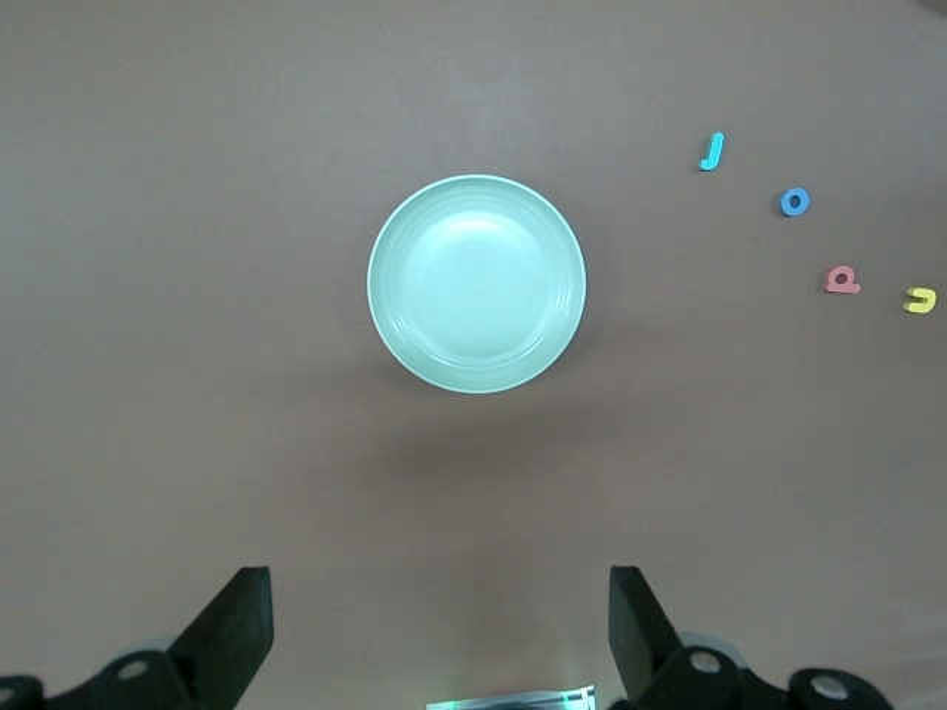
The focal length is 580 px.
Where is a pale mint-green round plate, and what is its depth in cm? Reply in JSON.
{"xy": [475, 266], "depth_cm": 53.3}
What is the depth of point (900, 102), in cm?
50.8
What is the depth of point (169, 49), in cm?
49.0
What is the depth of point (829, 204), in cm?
52.8
